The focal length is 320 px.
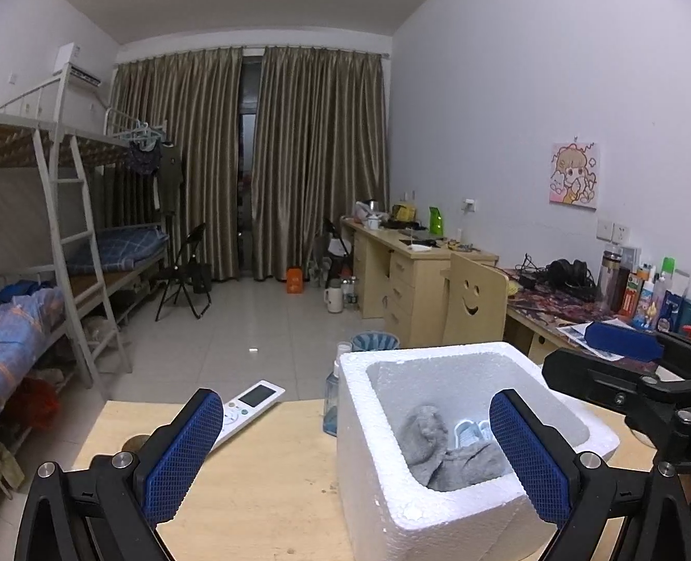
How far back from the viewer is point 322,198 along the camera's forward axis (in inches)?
136.52

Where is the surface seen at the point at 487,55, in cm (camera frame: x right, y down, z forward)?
(91.5, -150.3, 156.3)

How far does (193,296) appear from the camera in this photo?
2.978 m

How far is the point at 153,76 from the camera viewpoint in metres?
2.624

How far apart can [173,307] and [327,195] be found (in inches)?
79.51

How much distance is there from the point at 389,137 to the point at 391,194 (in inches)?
27.19

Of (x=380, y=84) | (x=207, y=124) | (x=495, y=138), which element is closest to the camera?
(x=495, y=138)

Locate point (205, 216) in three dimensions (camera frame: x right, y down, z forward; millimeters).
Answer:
(-1551, -723, 3262)

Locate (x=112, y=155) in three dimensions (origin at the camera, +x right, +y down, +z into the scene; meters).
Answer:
(-2.086, -1.150, 2.131)

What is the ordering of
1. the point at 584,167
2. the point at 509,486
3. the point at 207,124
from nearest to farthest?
the point at 509,486 → the point at 584,167 → the point at 207,124

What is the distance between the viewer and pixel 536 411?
218 mm

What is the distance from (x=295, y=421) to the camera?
1.314 feet

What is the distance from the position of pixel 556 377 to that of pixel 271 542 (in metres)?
0.282

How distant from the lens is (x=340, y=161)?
3.404 meters

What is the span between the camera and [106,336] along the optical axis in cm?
142.4

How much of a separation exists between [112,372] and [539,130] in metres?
2.829

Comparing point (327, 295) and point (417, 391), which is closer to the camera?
point (417, 391)

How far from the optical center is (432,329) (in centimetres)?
174.5

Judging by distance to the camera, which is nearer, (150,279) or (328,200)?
(150,279)

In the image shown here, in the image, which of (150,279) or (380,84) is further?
(380,84)

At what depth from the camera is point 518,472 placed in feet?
0.249

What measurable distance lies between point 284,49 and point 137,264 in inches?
108.66

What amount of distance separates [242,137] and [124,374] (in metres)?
2.774
